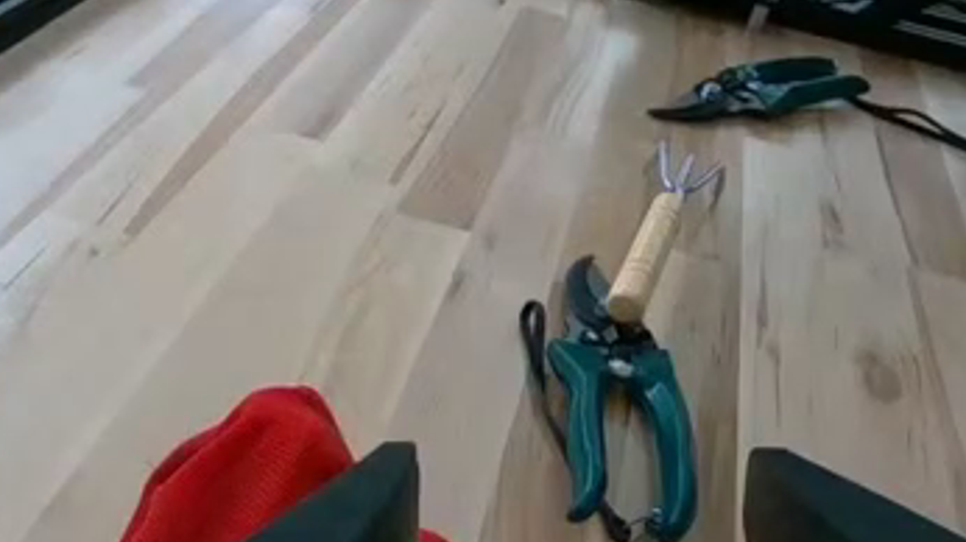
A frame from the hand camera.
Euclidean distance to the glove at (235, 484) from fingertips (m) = 0.155
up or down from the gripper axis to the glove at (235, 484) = down
